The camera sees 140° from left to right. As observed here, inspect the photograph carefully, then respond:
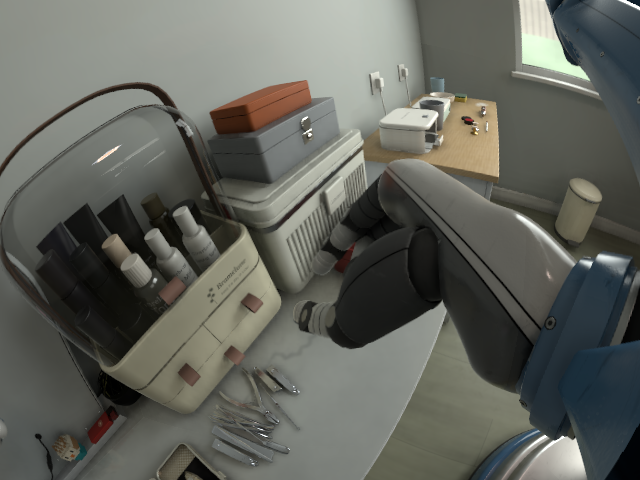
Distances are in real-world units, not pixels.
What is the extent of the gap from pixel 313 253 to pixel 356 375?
19.9 centimetres

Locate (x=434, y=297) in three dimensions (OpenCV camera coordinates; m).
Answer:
(0.047, 0.023, 0.098)

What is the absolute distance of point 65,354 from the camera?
0.207 metres

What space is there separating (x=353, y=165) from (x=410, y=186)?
0.349m

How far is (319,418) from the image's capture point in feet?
0.858

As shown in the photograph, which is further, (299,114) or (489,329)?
(299,114)

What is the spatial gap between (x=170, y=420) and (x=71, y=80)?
0.495m

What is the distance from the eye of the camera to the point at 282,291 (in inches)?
16.71

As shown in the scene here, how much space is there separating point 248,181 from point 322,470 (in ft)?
1.276

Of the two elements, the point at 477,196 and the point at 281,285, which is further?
the point at 281,285

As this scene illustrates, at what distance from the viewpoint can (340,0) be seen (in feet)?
1.856

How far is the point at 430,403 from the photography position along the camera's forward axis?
32.04 inches

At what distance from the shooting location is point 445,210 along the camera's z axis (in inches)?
3.78

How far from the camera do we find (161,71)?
297 mm

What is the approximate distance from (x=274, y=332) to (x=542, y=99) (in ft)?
5.964

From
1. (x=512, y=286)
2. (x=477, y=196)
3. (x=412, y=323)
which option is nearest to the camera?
(x=512, y=286)

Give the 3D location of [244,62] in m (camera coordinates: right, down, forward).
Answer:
(-0.148, -0.347, 0.416)

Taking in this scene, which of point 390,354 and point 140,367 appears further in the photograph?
point 390,354

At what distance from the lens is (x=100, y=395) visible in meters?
0.281

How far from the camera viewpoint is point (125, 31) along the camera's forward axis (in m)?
0.219

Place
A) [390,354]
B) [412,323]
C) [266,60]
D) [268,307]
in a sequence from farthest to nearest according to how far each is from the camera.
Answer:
1. [266,60]
2. [268,307]
3. [412,323]
4. [390,354]

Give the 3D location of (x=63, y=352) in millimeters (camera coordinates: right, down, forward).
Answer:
(-341, 150, 204)

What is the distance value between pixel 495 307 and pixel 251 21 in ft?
1.949
